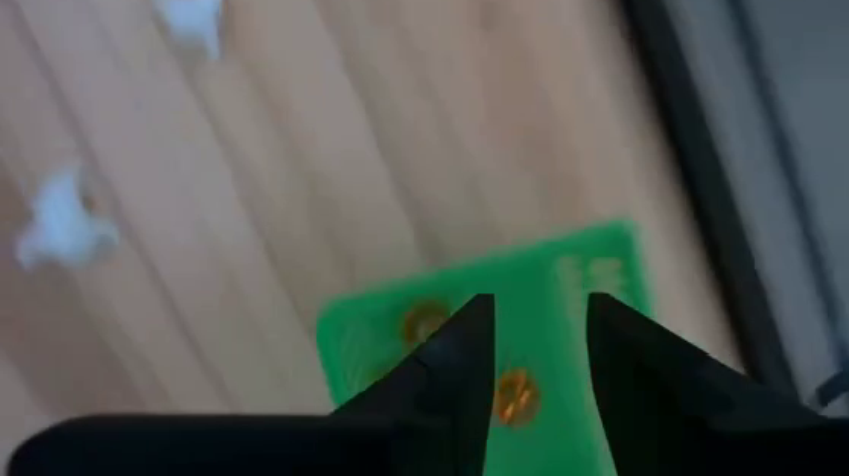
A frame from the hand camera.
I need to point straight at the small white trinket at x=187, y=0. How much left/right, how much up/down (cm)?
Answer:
left 12.2cm, up 7.1cm
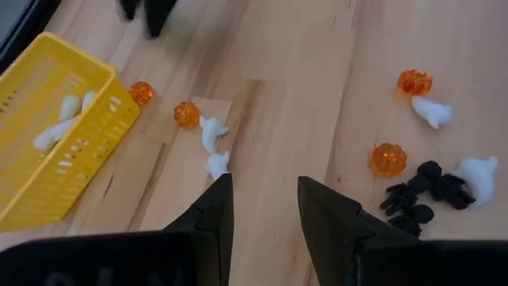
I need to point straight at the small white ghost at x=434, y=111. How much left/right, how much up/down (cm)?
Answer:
right 11.6cm, up 1.6cm
